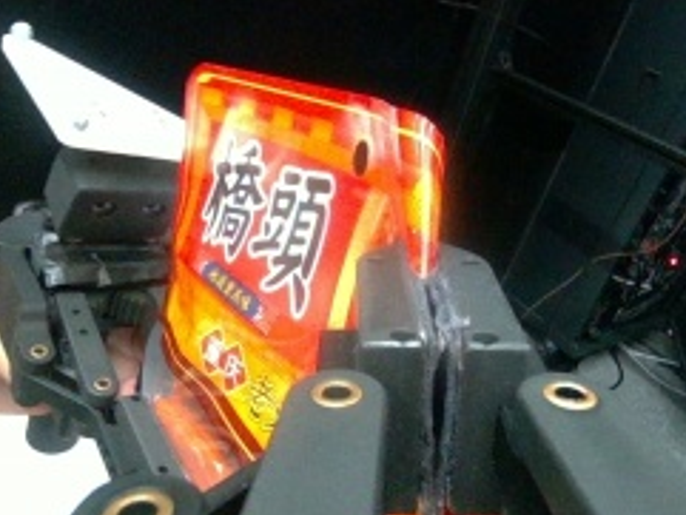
[INFO] range to the point at (510, 183): 5.4 ft.
[INFO] the point at (146, 172) depth: 0.7 ft.
[INFO] farther target (the point at (86, 394), the point at (576, 294)): The point at (576, 294).
[INFO] measured distance the point at (576, 294) to the point at (641, 231): 0.9 ft.
[INFO] sensor-to-point at (641, 231) distance: 5.8 ft.
[INFO] farther from lens, the point at (613, 277) or the point at (670, 357): The point at (670, 357).
[INFO] 3D distance between the point at (613, 277) and the point at (86, 394): 6.0 ft.
